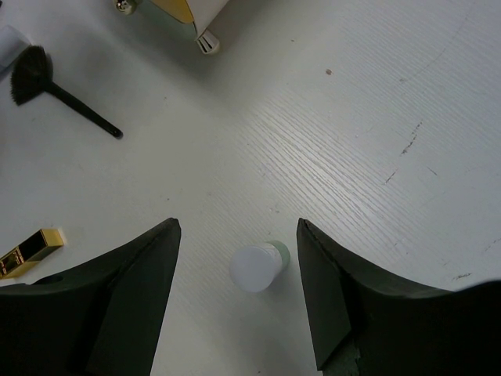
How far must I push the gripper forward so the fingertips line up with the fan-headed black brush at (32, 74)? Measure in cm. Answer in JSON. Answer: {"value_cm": 28.2}
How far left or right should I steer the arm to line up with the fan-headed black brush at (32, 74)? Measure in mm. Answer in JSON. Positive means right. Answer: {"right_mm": -278}
